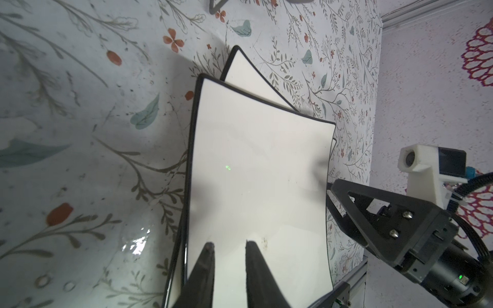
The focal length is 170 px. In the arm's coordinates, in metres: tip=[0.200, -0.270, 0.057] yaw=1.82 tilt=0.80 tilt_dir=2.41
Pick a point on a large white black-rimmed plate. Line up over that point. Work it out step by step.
Large white black-rimmed plate: pixel (255, 182)
Going straight down, the gripper lands at: (197, 228)
Offset right in the image ≈ 0.058 m
Offset up in the image ≈ 0.022 m
Image right, in the arm's axes = (cos(yaw), sin(yaw)) = (cos(1.82), sin(1.82)) = (-0.247, 0.969)
Image up, in the arm's axes = (-sin(yaw), cos(yaw)) = (-0.969, -0.247)
Move = offset right × image right + offset up × image up = 0.058 × (-0.247, 0.969) + 0.022 × (-0.969, -0.247) = (-0.036, 0.051) m
New position = tip + move = (0.200, -0.270) + (-0.036, 0.051) = (0.164, -0.219) m
Length of the move = √((-0.036)² + 0.051²) = 0.062 m
Lined up to begin with (within 0.02 m)? 0.062 ≥ 0.02, so no
